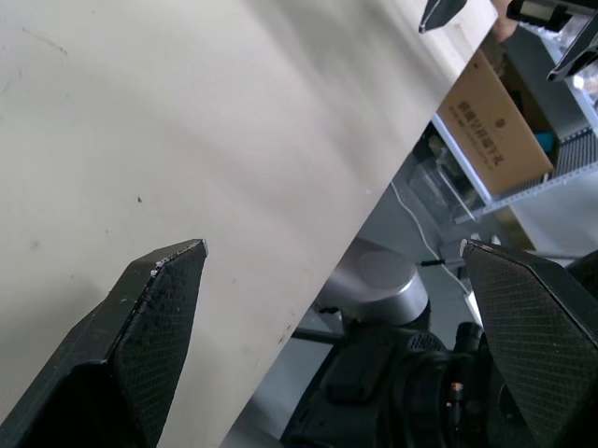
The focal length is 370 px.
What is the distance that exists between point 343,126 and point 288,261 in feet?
0.314

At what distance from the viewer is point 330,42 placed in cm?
22.6

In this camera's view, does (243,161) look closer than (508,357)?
No

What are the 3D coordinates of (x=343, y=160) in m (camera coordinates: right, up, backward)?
(0.023, 0.035, -0.200)

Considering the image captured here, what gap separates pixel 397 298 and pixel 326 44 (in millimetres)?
263

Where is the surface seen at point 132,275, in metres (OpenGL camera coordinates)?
(-0.033, -0.010, -0.071)

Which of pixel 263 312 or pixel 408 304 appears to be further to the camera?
pixel 408 304

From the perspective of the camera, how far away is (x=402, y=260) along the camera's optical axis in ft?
1.361

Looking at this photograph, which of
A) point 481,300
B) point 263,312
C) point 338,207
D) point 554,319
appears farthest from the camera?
point 338,207

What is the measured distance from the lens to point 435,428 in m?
0.256

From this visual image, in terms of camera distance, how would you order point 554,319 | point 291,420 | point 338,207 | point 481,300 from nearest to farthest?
1. point 554,319
2. point 481,300
3. point 338,207
4. point 291,420

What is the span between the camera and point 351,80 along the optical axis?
0.230m

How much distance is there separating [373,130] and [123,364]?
202mm

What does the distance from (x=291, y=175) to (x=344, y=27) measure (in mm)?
134

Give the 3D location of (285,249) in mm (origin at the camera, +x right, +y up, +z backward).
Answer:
(-6, -11, -154)

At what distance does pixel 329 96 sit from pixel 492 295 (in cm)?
15.4

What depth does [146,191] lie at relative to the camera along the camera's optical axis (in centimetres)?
12.1

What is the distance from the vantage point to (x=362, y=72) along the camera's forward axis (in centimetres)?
24.0

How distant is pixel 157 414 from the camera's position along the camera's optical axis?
70 millimetres

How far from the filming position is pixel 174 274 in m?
0.079

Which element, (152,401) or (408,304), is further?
(408,304)

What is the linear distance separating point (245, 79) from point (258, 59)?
1.8cm

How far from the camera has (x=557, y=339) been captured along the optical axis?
2.55 inches
